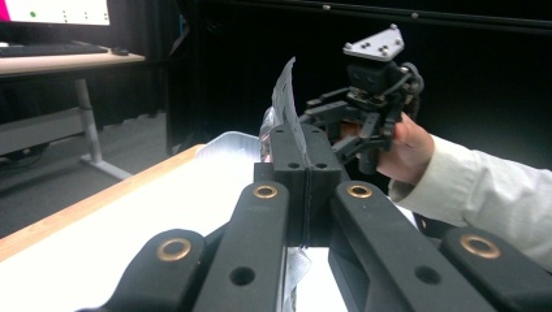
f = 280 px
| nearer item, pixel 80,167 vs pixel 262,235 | Pixel 262,235 |
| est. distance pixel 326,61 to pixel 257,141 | 623 mm |
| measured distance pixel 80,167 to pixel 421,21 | 2064 mm |
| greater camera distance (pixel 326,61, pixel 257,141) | Pixel 326,61 |
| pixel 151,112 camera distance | 2745 mm |
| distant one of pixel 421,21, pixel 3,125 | Pixel 3,125 |
